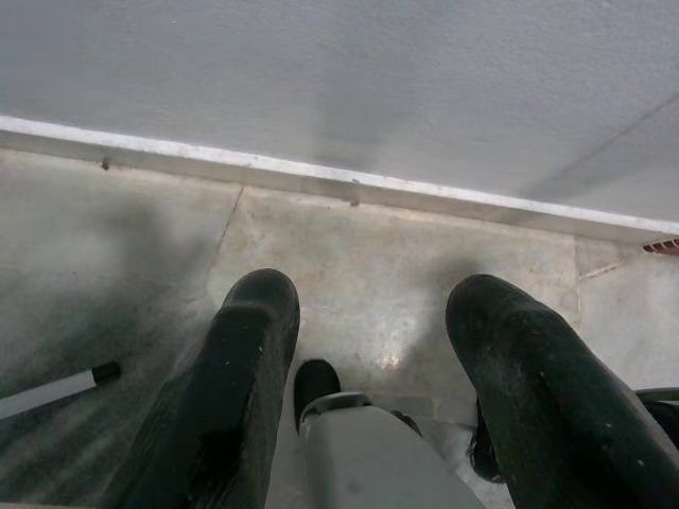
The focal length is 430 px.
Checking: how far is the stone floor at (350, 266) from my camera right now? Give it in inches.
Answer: about 26.9 inches
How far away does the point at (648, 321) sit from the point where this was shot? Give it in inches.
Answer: about 28.8 inches
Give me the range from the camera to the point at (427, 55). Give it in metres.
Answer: about 0.321 metres
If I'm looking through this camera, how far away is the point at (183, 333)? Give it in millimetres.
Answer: about 626 millimetres
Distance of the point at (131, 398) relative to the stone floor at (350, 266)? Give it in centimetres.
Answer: about 37.2 centimetres
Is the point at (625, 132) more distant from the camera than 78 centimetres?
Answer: no
